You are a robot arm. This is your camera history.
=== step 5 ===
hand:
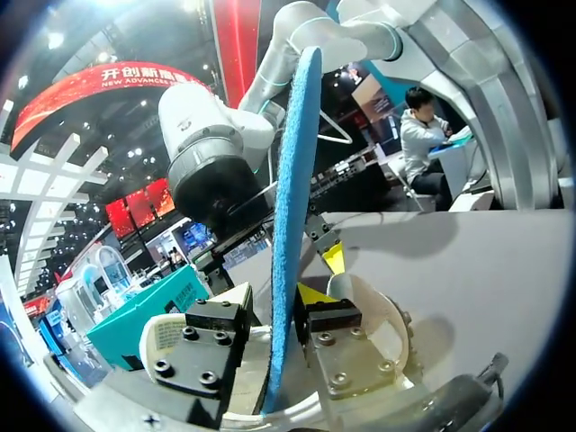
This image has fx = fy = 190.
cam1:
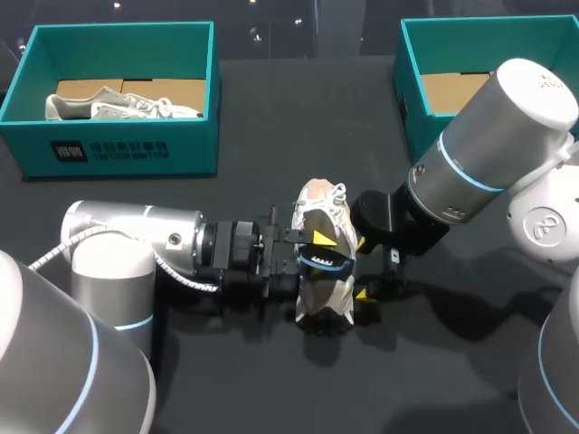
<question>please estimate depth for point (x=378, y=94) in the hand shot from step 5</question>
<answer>3291 mm.</answer>
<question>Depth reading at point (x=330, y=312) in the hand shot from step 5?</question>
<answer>75 mm.</answer>
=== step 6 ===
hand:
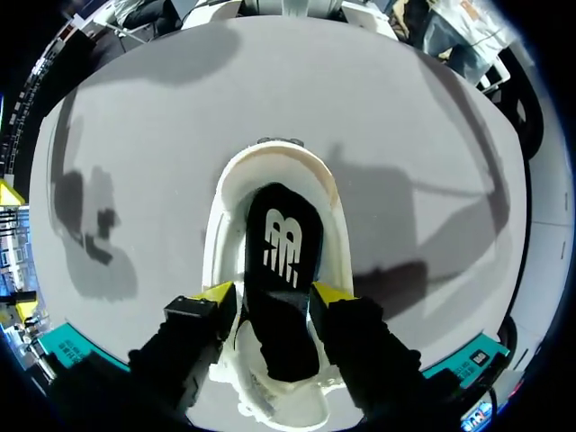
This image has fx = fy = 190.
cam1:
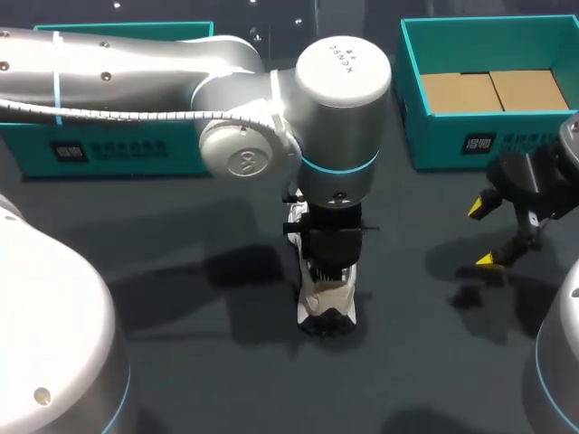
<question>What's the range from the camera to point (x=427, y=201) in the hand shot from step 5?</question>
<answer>1138 mm.</answer>
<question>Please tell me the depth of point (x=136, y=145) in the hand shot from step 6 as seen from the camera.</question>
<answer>174 mm.</answer>
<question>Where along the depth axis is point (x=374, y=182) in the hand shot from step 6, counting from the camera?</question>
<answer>182 mm.</answer>
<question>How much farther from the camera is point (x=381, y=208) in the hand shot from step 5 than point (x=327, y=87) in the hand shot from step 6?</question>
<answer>2215 mm.</answer>
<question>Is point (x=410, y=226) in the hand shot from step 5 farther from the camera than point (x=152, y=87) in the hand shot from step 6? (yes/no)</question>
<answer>Yes.</answer>
